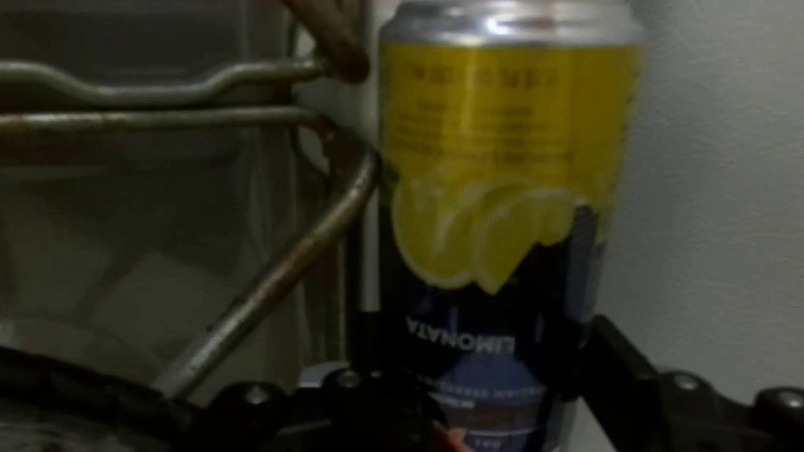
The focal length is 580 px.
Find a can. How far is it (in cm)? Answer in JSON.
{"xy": [508, 72], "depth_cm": 10.3}
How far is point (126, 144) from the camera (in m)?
0.15
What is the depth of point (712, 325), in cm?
18.6
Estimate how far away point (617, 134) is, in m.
0.12
